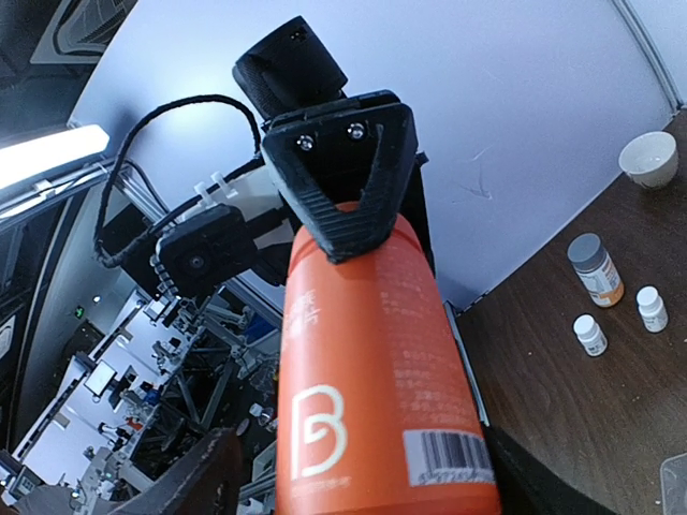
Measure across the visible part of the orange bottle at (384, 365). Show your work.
Real size ~ 4.5 cm
Edge pixels: (281, 365), (461, 365)
Size in pixels = 461 - 281 = 180 px
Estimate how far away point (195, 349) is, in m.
3.911
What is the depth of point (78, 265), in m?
3.684
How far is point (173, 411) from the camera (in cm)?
276.1
